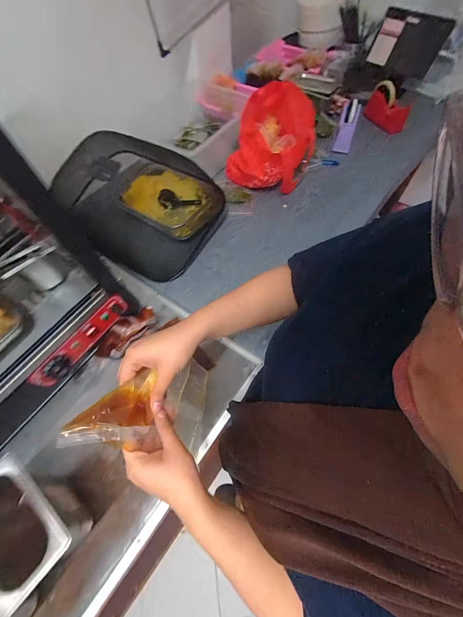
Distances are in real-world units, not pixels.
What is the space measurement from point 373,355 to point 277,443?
202 millimetres

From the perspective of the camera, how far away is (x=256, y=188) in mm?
870

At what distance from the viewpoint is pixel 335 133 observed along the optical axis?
3.150 feet

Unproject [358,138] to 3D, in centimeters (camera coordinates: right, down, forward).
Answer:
(46.0, -61.2, 97.7)

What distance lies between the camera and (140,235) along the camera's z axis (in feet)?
2.51

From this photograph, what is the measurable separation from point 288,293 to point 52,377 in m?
0.51

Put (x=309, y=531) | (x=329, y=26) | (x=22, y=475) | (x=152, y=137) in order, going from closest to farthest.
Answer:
(x=309, y=531), (x=22, y=475), (x=329, y=26), (x=152, y=137)

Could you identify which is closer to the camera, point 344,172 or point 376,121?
point 344,172

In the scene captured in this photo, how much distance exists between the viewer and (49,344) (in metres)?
0.52

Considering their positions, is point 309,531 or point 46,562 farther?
point 46,562

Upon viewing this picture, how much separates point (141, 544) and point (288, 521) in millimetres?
406

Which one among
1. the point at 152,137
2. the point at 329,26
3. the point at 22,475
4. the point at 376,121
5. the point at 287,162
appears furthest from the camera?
the point at 152,137

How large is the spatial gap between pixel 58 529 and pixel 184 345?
330 millimetres

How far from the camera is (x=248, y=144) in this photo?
800 mm

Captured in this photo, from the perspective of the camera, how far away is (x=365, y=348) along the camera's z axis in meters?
0.37

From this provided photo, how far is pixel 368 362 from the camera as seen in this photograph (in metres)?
0.36

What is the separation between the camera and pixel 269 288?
39.5cm

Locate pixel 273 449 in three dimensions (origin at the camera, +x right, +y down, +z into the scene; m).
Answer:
(0.040, 0.136, 0.244)

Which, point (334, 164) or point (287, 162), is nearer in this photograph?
point (287, 162)

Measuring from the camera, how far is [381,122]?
102.3 cm

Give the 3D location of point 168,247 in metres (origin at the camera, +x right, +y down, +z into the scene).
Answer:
(-0.181, -0.175, 0.774)

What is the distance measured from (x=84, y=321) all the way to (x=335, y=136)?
1.01 m

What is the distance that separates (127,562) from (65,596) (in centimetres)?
9.8
